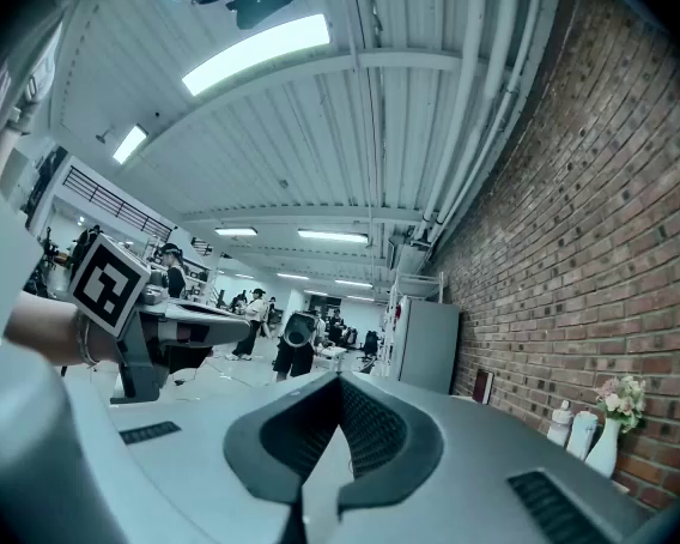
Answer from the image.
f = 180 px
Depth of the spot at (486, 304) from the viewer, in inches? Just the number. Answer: 46
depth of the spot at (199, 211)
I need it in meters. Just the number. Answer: 3.64
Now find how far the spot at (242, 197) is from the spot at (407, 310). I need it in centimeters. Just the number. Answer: 328
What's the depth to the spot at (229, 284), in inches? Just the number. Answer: 187
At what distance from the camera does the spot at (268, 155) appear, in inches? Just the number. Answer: 81
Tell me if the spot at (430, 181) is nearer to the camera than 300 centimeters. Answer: yes
